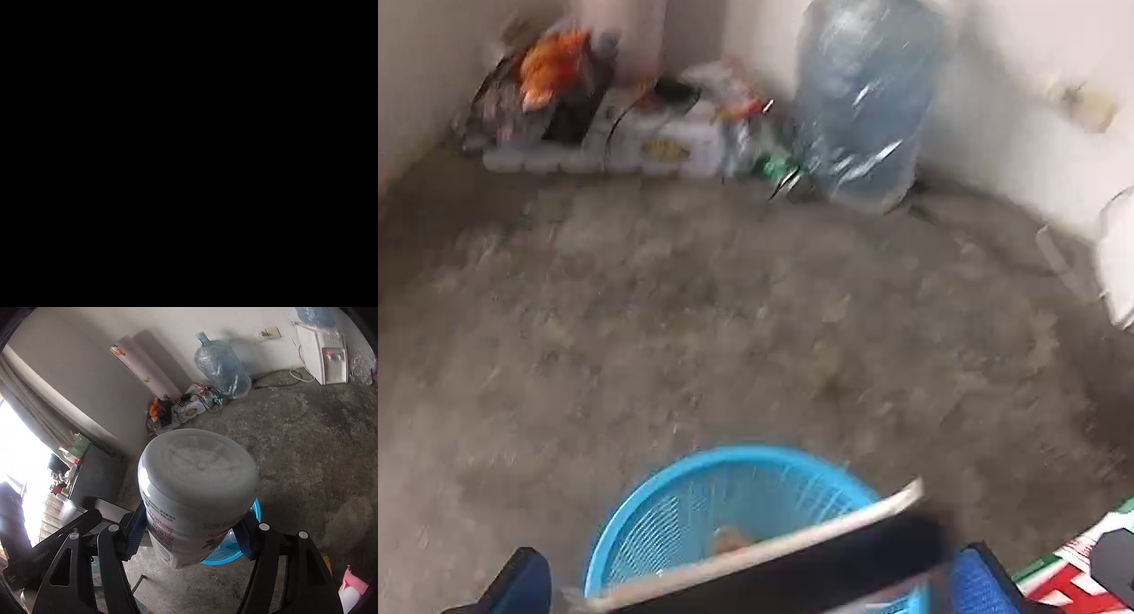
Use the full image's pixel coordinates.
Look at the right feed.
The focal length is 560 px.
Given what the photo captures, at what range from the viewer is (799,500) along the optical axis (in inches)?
17.65

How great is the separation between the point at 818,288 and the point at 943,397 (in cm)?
25.5

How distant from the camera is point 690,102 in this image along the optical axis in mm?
1005

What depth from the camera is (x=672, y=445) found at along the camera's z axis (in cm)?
66.2

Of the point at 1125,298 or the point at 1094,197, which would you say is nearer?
the point at 1125,298

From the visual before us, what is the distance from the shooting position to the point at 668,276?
0.846 metres

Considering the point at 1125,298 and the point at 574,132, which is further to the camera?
the point at 1125,298

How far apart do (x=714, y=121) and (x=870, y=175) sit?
0.301m

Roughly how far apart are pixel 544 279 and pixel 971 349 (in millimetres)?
675

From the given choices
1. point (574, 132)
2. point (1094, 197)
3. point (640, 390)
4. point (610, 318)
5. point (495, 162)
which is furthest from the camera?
point (1094, 197)

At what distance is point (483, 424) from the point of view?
2.097ft

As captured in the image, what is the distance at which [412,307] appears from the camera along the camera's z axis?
0.743 meters

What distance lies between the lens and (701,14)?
1111 millimetres

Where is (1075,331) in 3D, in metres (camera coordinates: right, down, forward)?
(0.608, 0.026, 0.940)

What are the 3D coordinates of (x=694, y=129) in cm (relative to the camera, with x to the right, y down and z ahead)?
(-10.8, -32.1, 96.8)

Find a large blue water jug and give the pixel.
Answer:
(873, 101)

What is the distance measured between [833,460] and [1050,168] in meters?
0.861

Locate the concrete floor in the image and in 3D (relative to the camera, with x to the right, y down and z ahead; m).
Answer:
(660, 337), at (-0.132, 0.041, 0.767)

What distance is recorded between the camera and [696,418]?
69.1 cm
